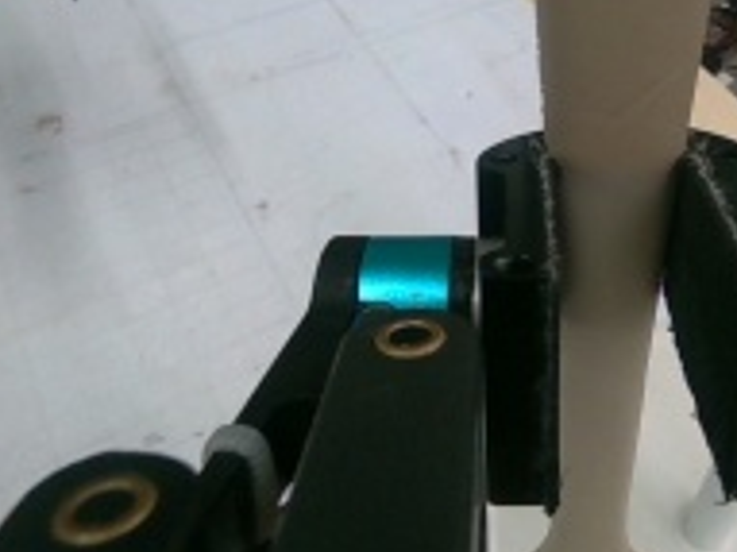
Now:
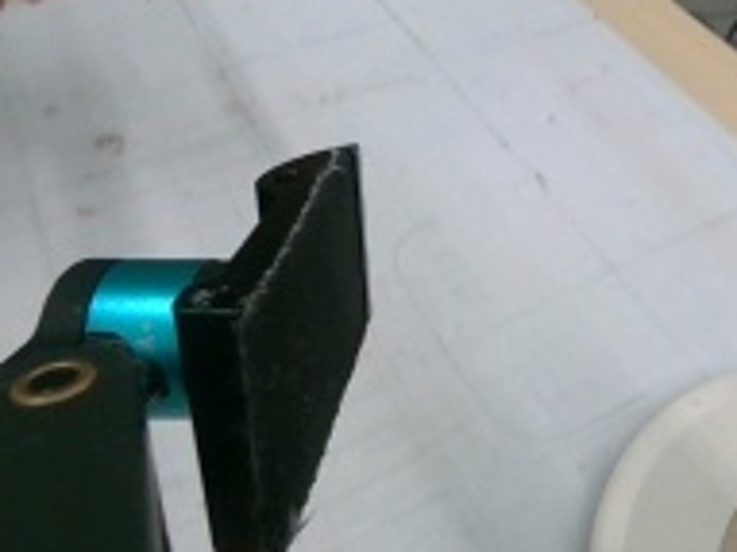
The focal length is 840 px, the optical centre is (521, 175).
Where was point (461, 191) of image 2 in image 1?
[379, 165]
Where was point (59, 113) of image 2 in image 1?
[2, 95]
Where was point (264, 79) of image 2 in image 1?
[198, 58]
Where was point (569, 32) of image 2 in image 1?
[491, 9]
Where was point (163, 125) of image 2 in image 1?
[101, 105]
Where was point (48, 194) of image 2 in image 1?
out of view
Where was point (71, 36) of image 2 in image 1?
[13, 18]
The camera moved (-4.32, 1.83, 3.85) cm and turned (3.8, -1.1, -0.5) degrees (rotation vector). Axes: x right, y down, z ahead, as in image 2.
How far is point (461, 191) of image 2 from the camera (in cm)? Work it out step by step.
In image 1: (379, 165)
Lens distortion: small
Corrected for the turn = (379, 165) rotated by (-3.8, 1.1, 0.5) degrees = (395, 220)
Parallax in x = 395 − 461 = -66 px
Pixels from centre = 395 − 521 = -126 px
Depth = (focal length × move right − pixels from centre × move ahead) ÷ parallax = (840 × (-4.32) − (-126) × 3.85) ÷ (-66) = (-3628.8 − (-485.1)) ÷ (-66) = -3143.7 ÷ (-66) = 47.6 cm
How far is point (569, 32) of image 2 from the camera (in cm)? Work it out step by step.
In image 1: (491, 9)
Lens distortion: small
Corrected for the turn = (491, 9) rotated by (-3.8, 1.1, 0.5) degrees = (509, 66)
Parallax in x = 509 − 569 = -60 px
Pixels from centre = 509 − 521 = -12 px
Depth = (focal length × move right − pixels from centre × move ahead) ÷ parallax = (840 × (-4.32) − (-12) × 3.85) ÷ (-60) = (-3628.8 − (-46.2)) ÷ (-60) = -3582.6 ÷ (-60) = 59.7 cm
